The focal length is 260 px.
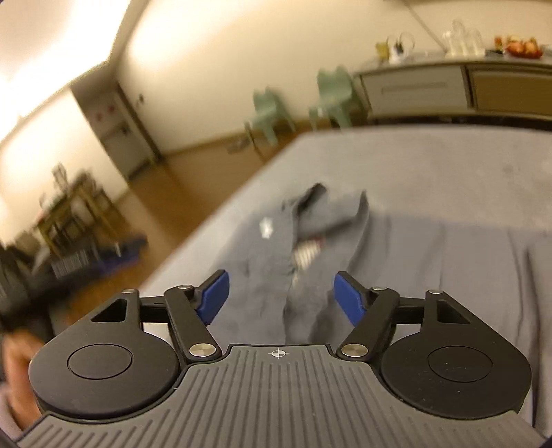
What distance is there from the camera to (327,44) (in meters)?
1.545

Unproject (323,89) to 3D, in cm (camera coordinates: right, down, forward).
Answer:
(31.8, -99.3, 173.5)

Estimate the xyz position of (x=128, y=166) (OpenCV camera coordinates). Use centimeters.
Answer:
(-297.6, -106.2, 428.4)

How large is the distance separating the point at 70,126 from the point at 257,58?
315.8 centimetres

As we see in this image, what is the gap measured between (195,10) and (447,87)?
2.410m

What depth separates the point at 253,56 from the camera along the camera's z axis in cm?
197.8

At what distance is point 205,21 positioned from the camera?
1.899 meters

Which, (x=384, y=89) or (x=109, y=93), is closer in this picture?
(x=384, y=89)

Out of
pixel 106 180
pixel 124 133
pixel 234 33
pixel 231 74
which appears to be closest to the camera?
pixel 234 33

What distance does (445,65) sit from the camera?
98.3 centimetres

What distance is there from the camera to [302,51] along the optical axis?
5.553ft

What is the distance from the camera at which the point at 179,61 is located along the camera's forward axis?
98.39 inches

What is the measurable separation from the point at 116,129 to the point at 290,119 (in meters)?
3.785

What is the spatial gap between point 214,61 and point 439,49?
7.004 ft

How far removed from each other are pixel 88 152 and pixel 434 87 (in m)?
4.403

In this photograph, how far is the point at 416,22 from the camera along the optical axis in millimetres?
1050

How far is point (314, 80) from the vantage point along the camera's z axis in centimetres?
185.0

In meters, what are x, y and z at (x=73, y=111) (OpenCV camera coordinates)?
(-3.276, -1.718, 2.757)

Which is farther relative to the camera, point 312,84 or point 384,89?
point 312,84

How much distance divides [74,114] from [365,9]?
4158mm

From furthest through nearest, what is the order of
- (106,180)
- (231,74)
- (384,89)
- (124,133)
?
(124,133) → (106,180) → (231,74) → (384,89)

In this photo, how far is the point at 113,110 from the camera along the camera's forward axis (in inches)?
152.62

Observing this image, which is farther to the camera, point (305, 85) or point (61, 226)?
point (61, 226)
